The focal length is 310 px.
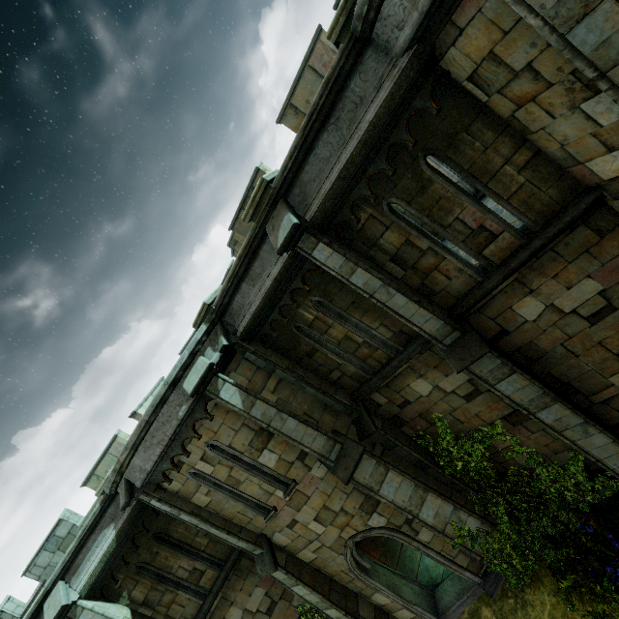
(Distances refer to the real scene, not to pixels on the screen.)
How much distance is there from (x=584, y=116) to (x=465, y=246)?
93.5 inches

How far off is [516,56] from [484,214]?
2.31 meters

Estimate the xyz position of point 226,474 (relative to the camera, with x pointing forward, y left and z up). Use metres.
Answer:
(8.15, 2.18, -4.34)

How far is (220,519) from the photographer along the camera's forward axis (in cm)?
877

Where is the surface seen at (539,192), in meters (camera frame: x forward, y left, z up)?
(5.25, -3.89, 1.98)

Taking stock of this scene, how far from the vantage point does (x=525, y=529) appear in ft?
26.5

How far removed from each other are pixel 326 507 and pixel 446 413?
13.5 ft

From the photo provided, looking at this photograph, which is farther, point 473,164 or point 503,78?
point 473,164

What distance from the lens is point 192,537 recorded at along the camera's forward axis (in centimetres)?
1016

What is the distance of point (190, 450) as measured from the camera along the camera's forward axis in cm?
797

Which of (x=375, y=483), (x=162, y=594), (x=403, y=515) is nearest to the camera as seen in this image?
(x=375, y=483)

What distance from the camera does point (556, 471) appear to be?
7.70m

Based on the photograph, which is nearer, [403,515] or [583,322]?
[583,322]

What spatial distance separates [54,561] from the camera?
12195 mm

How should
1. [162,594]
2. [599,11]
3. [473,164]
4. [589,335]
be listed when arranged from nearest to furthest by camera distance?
[599,11] < [473,164] < [589,335] < [162,594]

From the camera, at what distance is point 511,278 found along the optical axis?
6055 millimetres

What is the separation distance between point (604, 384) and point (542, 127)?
552 centimetres

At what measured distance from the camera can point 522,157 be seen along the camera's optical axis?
5.02m

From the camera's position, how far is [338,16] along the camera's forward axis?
429 cm

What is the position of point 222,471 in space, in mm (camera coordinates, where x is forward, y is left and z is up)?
(8125, 2272, -4253)

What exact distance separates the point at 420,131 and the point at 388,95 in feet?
2.70

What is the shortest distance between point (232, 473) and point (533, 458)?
25.5 ft
